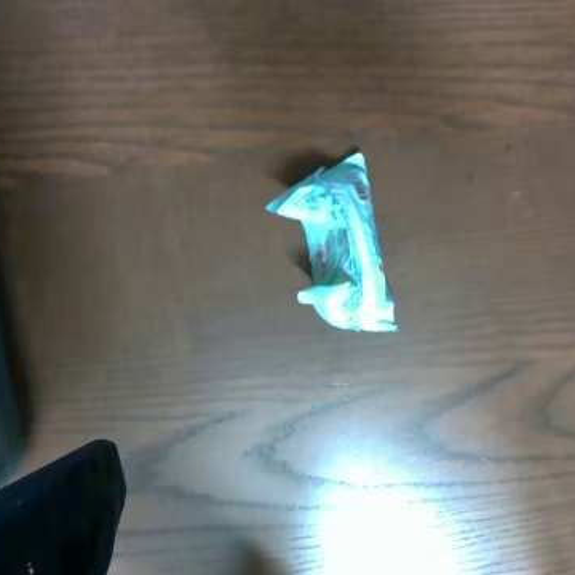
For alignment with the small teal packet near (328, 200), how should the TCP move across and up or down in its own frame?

left 1.0 inches / down 1.3 inches

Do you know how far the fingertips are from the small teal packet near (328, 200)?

11.3 inches

